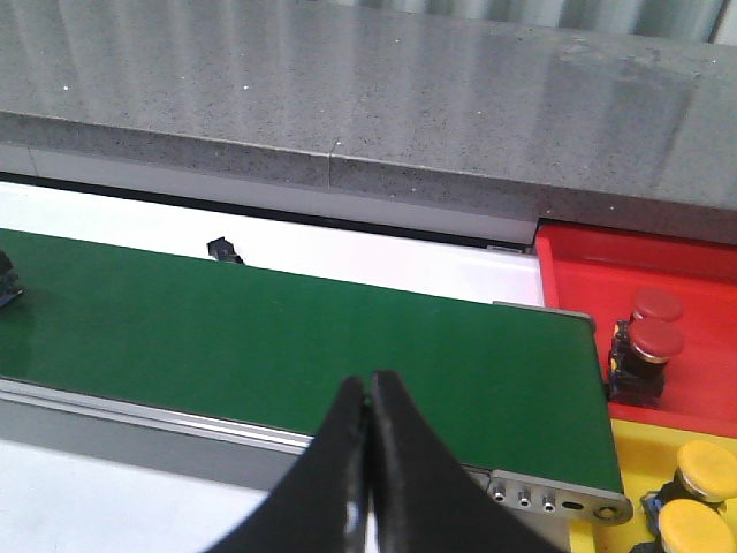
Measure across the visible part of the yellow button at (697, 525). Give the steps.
Physical span ≈ 3.6 cm
Edges: (659, 525), (727, 525)
Span in pixels = 727 - 659 = 68 px
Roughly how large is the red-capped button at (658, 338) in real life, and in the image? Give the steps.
Physical span ≈ 3.7 cm
Edges: (630, 338), (682, 338)
Span in pixels = 682 - 630 = 52 px
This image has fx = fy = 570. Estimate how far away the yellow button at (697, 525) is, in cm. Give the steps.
Depth = focal length × physical span / span in pixels = 570 × 3.6 / 68 = 30.2 cm
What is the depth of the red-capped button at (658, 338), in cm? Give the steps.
Depth = focal length × physical span / span in pixels = 570 × 3.7 / 52 = 40.6 cm
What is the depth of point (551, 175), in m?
0.572
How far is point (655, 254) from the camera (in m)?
0.589
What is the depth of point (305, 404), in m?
0.362
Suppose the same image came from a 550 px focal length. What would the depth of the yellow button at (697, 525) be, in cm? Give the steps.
Depth = focal length × physical span / span in pixels = 550 × 3.6 / 68 = 29.1 cm
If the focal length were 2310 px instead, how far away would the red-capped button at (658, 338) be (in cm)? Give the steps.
Depth = focal length × physical span / span in pixels = 2310 × 3.7 / 52 = 164.4 cm
